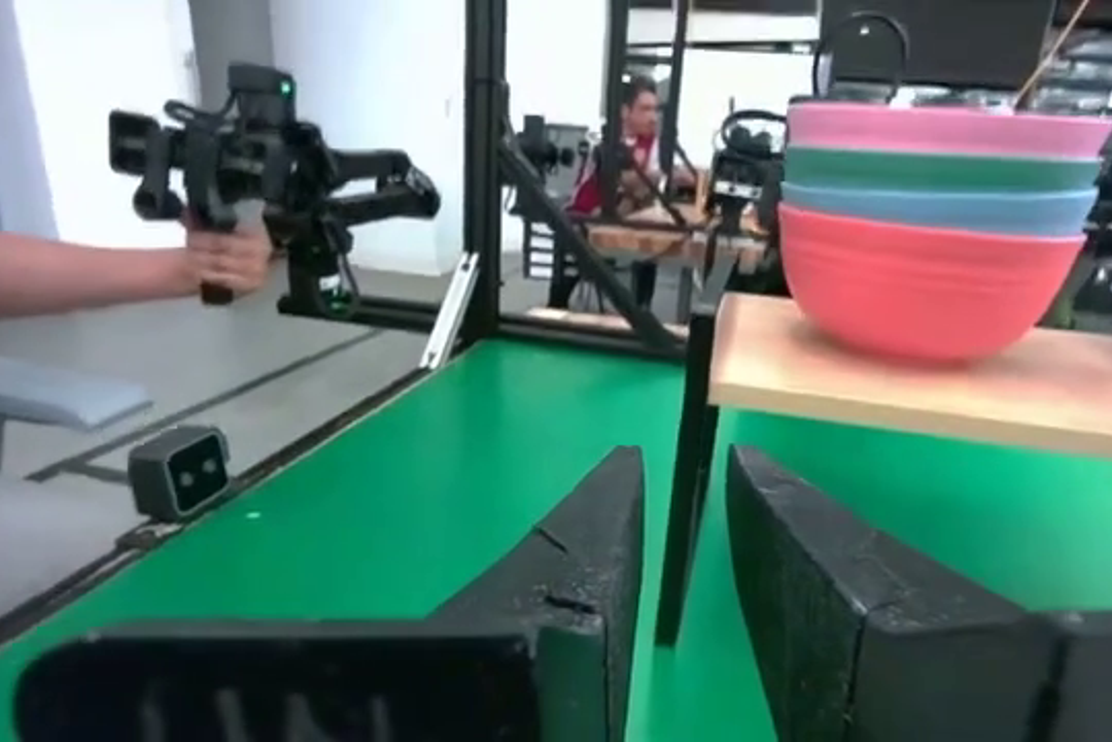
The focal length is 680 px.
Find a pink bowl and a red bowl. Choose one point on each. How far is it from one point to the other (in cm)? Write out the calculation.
Pink bowl: pixel (832, 124), depth: about 30.2 cm
Red bowl: pixel (923, 295), depth: about 29.1 cm
Difference in the image plane: about 8.6 cm
Depth difference = 30.2 - 29.1 = 1.1 cm
Total distance = sqrt(difference in the image plane^2 + depth difference^2) = sqrt(8.6^2 + 1.1^2) = 8.7 cm
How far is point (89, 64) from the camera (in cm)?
285.9
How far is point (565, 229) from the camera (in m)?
0.79
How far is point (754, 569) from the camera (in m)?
0.09
